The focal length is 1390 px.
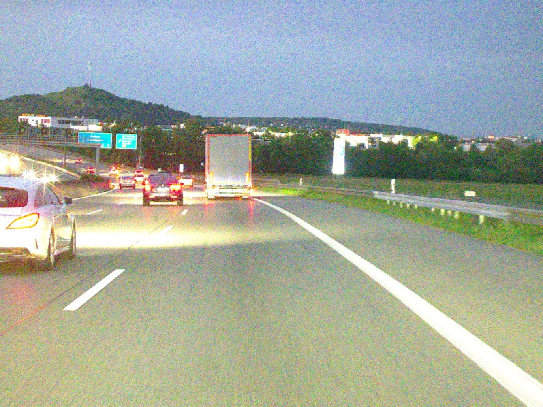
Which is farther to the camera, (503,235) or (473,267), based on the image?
(503,235)

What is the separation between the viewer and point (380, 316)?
1471 cm

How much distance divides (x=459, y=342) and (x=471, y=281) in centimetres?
710

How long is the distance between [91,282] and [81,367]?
806 centimetres

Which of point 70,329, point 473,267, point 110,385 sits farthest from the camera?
point 473,267

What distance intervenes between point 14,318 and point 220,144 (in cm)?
6335

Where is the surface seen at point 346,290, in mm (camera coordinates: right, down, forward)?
(951, 1103, 17682)

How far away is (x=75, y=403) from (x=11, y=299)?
24.7ft

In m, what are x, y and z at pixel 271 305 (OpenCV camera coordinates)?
(0.00, 1.15, 15.68)

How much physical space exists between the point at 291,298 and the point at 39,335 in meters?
4.57

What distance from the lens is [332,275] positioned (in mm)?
20106

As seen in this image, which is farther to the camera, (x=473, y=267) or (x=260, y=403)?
(x=473, y=267)

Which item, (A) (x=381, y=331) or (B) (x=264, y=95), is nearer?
(A) (x=381, y=331)

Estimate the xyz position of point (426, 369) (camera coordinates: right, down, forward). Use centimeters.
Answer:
(121, 129, 1083)

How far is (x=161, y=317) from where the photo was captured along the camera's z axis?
1440 centimetres

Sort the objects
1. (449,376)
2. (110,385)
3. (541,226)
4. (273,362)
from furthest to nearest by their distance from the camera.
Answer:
(541,226), (273,362), (449,376), (110,385)

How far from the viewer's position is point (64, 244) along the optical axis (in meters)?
21.3

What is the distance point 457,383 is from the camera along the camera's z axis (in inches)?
396

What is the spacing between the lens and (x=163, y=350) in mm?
11864

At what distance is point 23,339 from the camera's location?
12530 millimetres

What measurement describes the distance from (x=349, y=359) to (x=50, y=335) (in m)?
3.02

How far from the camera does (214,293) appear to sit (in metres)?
17.4

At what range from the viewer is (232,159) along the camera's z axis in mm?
77971
